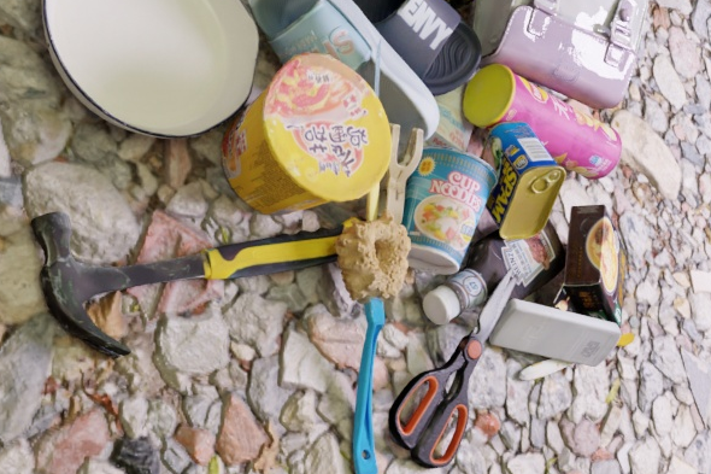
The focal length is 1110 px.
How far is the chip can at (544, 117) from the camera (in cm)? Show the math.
Edges: (466, 84), (619, 160)
True size parallel to the image plane ≈ 19.6 cm
Size in pixels = √((619 − 466)² + (160 − 84)²) = 171 px
Distance from the camera = focal length × true size / size in pixels = 1110 × 19.6 / 171 = 127.2 cm
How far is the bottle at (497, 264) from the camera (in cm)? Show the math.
Edges: (423, 296), (562, 247)
True size parallel to the image plane ≈ 15.9 cm
Size in pixels = √((562 − 423)² + (296 − 247)²) = 147 px
Distance from the camera = focal length × true size / size in pixels = 1110 × 15.9 / 147 = 120.1 cm
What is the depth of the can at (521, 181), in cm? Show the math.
Edges: (525, 123), (523, 239)
True size parallel to the image plane ≈ 12.4 cm
Size in pixels = √((525 − 523)² + (239 − 123)²) = 116 px
Distance from the camera = focal length × true size / size in pixels = 1110 × 12.4 / 116 = 118.7 cm
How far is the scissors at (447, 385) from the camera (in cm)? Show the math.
Edges: (508, 273), (425, 467)
True size parallel to the image plane ≈ 21.5 cm
Size in pixels = √((508 − 425)² + (467 − 273)²) = 211 px
Distance from the camera = focal length × true size / size in pixels = 1110 × 21.5 / 211 = 113.1 cm
